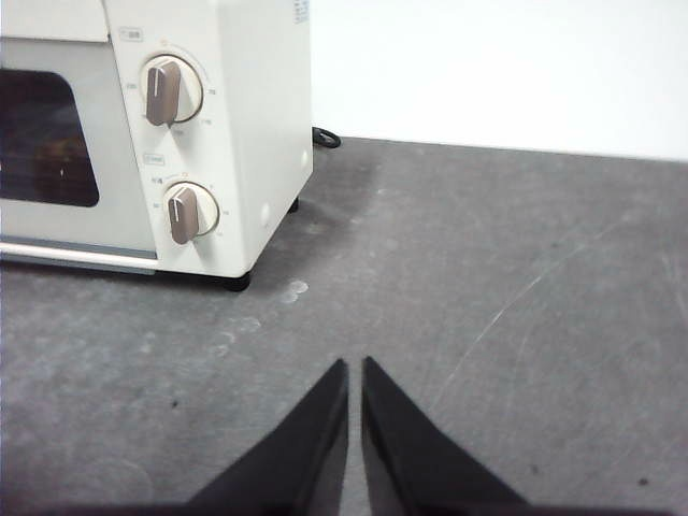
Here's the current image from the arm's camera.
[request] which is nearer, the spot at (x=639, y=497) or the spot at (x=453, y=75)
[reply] spot at (x=639, y=497)
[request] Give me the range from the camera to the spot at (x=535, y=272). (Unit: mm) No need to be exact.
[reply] 410
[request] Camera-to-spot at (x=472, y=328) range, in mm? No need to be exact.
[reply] 343
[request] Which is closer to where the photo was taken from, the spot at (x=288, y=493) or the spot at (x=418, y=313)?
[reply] spot at (x=288, y=493)
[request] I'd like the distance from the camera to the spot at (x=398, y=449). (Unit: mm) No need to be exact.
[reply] 79
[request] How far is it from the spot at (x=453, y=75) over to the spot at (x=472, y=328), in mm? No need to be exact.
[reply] 436
